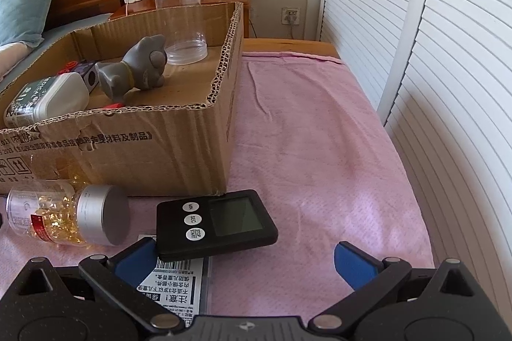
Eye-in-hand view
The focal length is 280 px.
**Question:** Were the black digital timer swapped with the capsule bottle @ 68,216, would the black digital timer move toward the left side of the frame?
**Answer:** yes

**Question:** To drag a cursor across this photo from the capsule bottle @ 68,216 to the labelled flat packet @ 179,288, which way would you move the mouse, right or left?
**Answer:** right

